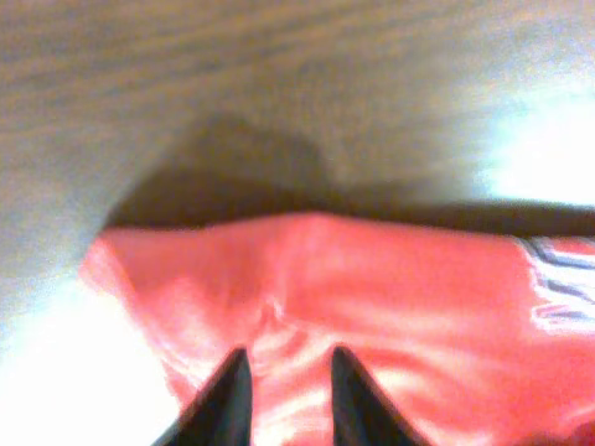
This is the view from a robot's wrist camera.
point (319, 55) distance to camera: 13.8 centimetres
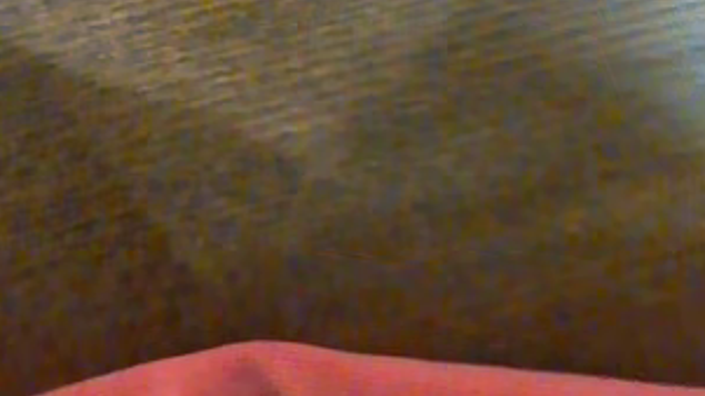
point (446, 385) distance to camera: 9.3 centimetres
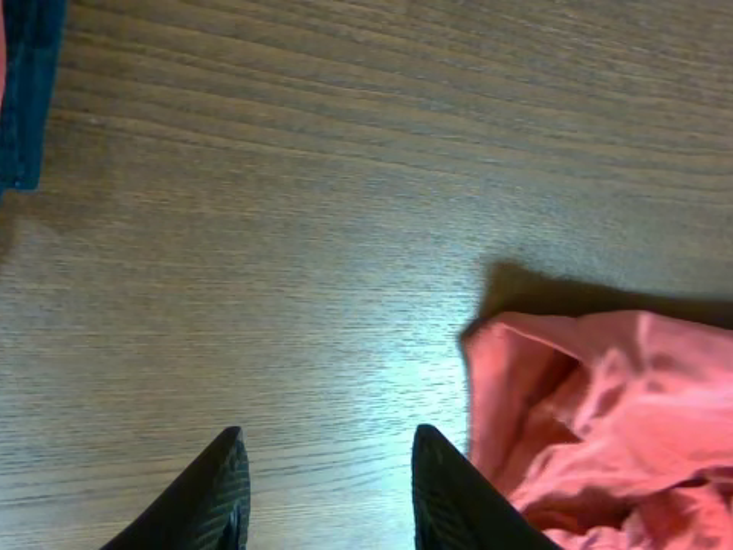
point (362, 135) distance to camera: 18.5 centimetres
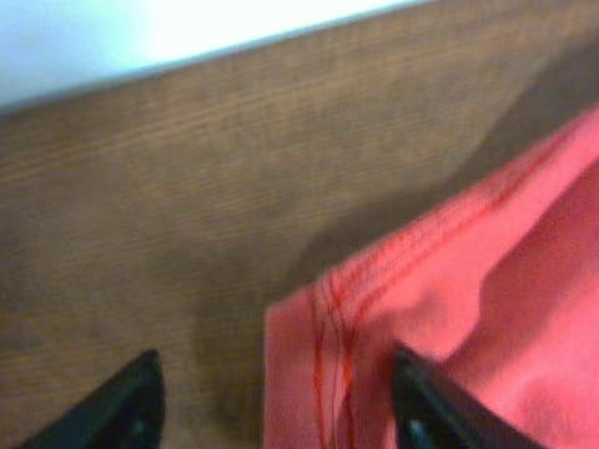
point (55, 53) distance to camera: 12.4 centimetres
